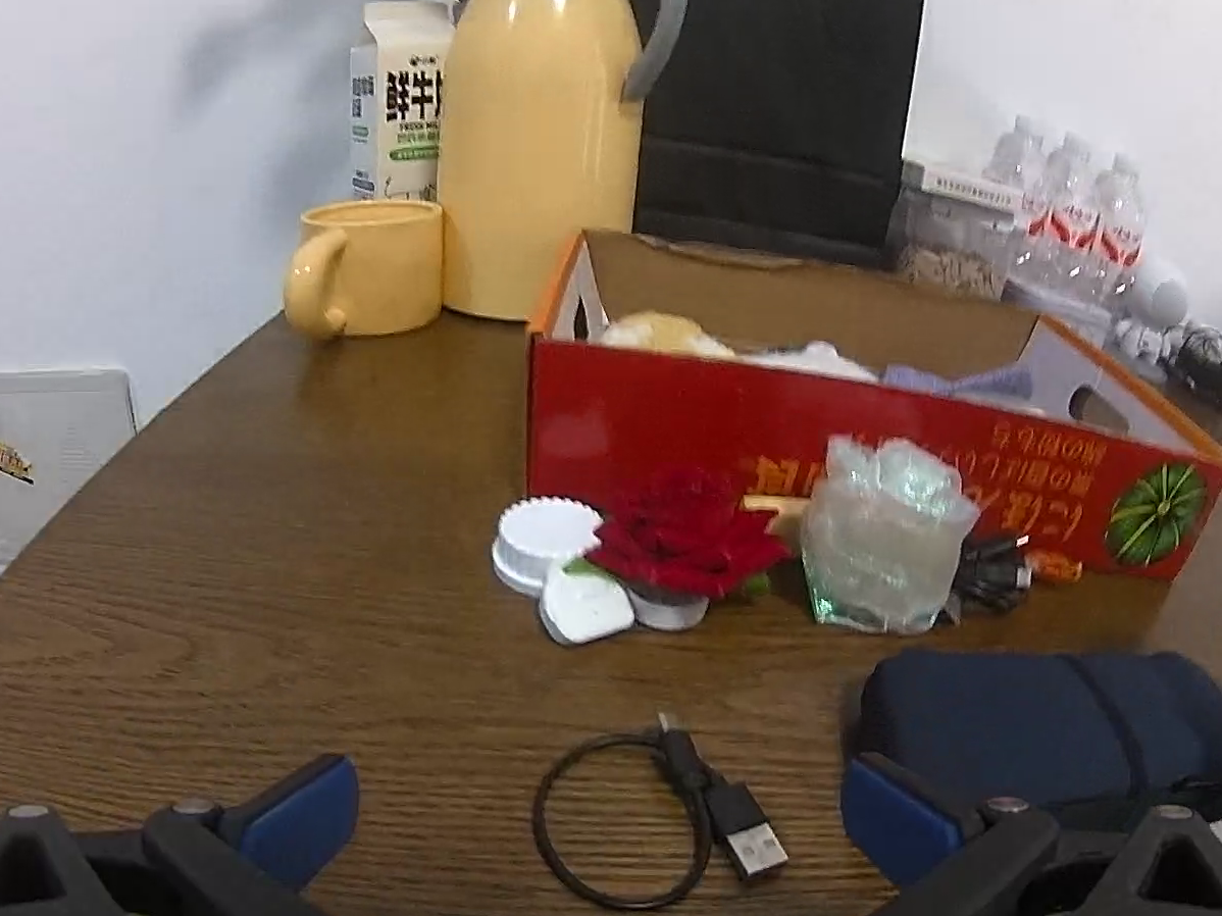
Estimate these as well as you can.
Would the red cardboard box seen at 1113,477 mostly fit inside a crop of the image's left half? no
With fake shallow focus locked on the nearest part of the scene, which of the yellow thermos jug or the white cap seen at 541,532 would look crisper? the white cap
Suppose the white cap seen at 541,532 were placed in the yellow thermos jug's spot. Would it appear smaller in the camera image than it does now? yes
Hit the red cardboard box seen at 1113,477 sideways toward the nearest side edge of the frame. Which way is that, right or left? right
